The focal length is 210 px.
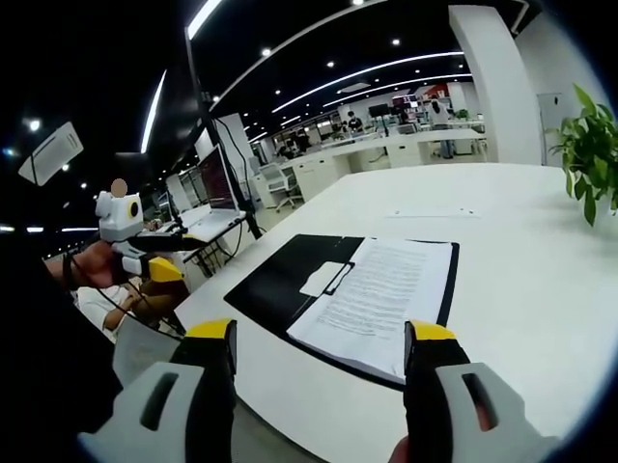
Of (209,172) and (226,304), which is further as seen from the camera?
(209,172)

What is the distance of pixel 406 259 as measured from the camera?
37.9 centimetres

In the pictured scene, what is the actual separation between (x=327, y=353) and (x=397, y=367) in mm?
103

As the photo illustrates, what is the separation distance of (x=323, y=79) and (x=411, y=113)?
2374 mm

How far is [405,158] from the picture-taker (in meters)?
2.122

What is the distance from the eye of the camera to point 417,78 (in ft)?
14.076

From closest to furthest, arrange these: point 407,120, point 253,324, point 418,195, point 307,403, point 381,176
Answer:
point 307,403 < point 253,324 < point 418,195 < point 381,176 < point 407,120

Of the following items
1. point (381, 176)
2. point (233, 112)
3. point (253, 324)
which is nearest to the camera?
point (253, 324)

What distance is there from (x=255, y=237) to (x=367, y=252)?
56.2cm

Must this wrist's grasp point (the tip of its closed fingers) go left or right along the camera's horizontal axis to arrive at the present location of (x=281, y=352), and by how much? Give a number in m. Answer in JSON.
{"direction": "left", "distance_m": 0.061}

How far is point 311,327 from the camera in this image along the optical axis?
0.311 metres

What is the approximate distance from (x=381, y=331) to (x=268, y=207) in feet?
12.704

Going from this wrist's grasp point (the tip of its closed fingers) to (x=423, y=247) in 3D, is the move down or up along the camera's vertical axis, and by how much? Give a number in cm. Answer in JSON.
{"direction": "up", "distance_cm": 3.8}

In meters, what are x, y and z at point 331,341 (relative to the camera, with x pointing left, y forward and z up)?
(-0.022, 0.272, -0.156)

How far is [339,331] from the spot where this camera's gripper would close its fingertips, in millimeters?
184

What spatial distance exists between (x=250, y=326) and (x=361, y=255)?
28.2cm

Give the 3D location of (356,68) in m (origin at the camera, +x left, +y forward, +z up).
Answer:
(-0.992, 3.699, 4.163)

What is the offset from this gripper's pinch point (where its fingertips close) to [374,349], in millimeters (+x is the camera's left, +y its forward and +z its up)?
(-73, 109, -89)

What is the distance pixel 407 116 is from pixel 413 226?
14.617 ft

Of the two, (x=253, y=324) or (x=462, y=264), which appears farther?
(x=253, y=324)

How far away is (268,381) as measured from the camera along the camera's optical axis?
0.245 m

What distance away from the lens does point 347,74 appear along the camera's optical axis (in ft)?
12.806

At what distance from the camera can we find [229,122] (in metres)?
4.135

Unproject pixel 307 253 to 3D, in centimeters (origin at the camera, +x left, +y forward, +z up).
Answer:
(2.4, 55.2, -4.6)

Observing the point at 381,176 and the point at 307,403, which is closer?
the point at 307,403

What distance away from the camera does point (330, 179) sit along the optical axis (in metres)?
2.761

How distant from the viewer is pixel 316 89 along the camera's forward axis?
437.7 centimetres
